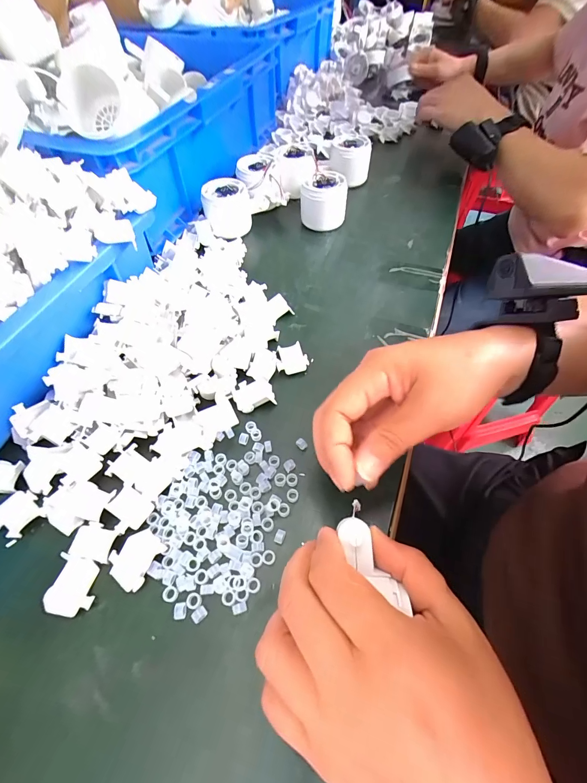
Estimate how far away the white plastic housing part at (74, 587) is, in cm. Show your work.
Edge pixels: (76, 557), (65, 617)
Actual span ≈ 3.9 cm
Span in the image = √((76 − 65)² + (617 − 557)²) = 61 px
Focal length ≈ 340 px
Depth = focal length × actual span / span in the image = 340 × 3.9 / 61 = 21.7 cm
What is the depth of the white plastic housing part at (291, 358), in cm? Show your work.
Edge pixels: (296, 341), (296, 374)
Actual span ≈ 3.1 cm
Span in the image = 374 − 341 = 33 px
Depth = focal length × actual span / span in the image = 340 × 3.1 / 33 = 31.9 cm
